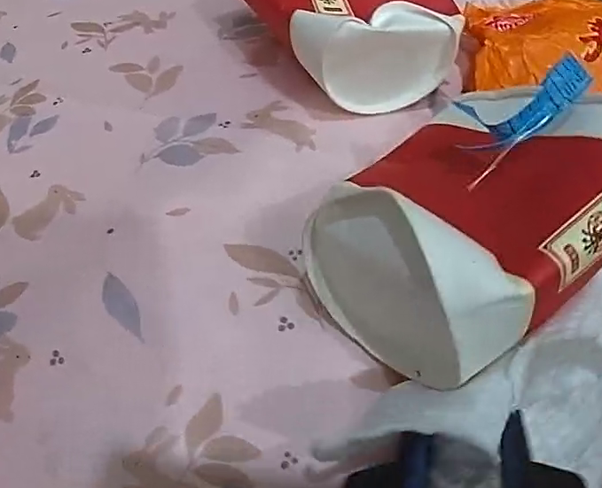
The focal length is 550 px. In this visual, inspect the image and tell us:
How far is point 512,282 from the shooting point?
0.303 feet

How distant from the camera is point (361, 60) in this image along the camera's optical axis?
16.8cm

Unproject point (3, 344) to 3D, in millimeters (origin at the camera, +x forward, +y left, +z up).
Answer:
(138, 87, -26)

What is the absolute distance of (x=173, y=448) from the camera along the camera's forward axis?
0.406ft

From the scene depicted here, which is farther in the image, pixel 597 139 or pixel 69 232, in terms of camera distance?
pixel 69 232

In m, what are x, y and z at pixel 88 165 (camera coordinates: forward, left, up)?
(0.177, 0.075, 0.027)

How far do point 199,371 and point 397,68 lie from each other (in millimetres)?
114

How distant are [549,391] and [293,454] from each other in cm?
6.1

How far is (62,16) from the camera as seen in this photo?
239mm

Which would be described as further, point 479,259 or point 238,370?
point 238,370

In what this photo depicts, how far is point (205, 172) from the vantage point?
174mm

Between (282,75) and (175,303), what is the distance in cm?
10.1

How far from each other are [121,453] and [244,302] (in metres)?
0.052

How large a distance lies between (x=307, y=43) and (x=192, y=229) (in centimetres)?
6.7

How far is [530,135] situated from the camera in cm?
12.0

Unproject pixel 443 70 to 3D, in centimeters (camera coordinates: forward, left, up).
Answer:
(18.1, -4.7, 6.2)

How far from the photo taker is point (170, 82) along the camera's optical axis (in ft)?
0.666

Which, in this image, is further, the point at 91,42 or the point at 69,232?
the point at 91,42

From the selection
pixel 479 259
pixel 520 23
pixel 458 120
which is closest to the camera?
pixel 479 259

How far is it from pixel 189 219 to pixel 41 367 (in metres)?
0.062

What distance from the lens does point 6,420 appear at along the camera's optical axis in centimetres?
12.5

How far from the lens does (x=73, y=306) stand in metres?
0.145

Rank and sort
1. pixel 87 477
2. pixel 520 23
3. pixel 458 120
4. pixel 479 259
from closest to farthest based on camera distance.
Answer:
pixel 479 259, pixel 87 477, pixel 458 120, pixel 520 23
